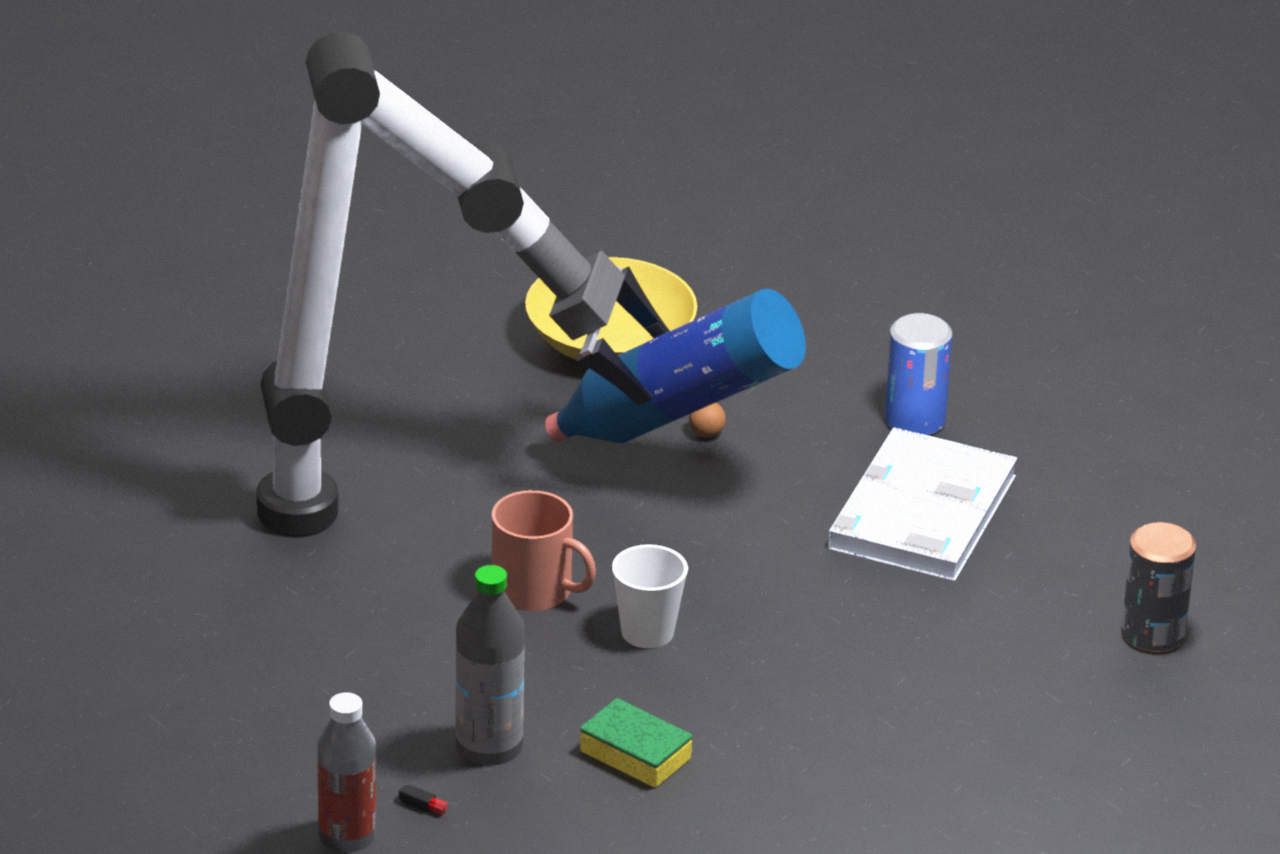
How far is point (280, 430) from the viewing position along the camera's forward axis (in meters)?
5.003

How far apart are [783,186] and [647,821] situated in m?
1.171

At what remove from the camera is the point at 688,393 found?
5041mm

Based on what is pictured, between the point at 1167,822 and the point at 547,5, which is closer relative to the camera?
the point at 1167,822

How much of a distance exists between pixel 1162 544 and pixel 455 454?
79.2 centimetres

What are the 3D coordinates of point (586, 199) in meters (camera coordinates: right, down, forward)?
(-0.062, -0.264, 5.632)

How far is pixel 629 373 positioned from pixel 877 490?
0.307 meters

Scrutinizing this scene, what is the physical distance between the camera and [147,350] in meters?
5.354

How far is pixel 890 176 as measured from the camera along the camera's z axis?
5.691 meters

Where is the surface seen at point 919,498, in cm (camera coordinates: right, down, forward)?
(29.5, 7.5, 512.4)

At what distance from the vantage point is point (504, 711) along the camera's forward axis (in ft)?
15.565

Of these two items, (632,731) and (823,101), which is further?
(823,101)

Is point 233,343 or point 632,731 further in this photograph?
point 233,343

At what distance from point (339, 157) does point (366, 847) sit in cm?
69.5

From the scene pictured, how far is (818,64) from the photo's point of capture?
5896mm

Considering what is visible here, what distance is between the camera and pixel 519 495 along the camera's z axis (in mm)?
4996

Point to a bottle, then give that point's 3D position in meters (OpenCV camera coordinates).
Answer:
(688, 370), at (0.050, -0.058, 5.026)

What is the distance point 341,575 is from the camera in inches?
197.89
